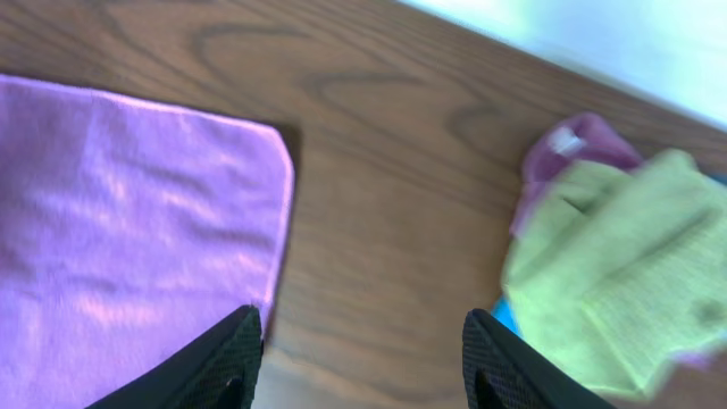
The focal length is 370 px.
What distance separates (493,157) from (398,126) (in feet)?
0.303

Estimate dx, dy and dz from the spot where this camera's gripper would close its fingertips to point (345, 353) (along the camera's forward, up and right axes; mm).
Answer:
(214, -92, -12)

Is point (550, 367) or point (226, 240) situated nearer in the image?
point (550, 367)

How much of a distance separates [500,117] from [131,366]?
1.249 feet

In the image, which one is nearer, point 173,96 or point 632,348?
point 632,348

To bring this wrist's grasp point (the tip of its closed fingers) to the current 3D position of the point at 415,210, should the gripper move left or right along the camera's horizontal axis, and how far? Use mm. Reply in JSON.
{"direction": "right", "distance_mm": 49}

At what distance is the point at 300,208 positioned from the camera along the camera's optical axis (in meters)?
0.318

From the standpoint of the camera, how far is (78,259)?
0.971ft

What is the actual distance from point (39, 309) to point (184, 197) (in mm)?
141

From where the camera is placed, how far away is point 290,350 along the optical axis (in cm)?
30.5

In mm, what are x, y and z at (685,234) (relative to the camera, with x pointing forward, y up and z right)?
(268, -23, 239)

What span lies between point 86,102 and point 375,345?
32.1cm

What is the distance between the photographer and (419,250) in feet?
1.061

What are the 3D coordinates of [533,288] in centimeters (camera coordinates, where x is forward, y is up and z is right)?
(29.2, -6.8, 13.8)

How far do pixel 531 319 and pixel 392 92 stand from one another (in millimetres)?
227

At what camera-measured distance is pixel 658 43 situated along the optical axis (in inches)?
12.59

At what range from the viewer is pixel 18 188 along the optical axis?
299 mm

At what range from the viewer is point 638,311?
26.9cm

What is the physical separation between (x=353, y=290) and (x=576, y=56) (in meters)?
0.312

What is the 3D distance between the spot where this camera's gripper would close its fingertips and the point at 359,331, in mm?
229

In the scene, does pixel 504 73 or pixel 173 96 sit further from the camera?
pixel 504 73

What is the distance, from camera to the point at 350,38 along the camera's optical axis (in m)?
0.338

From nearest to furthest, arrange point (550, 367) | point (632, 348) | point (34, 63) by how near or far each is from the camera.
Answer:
1. point (550, 367)
2. point (632, 348)
3. point (34, 63)

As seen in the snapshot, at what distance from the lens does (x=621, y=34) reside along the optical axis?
0.323 meters

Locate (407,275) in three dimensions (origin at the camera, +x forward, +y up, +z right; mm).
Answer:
(320, -63, 41)

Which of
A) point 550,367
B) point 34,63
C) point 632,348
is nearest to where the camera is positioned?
point 550,367

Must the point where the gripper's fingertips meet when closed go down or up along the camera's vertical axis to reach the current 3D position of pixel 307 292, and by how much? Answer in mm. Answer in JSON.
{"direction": "down", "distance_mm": 41}
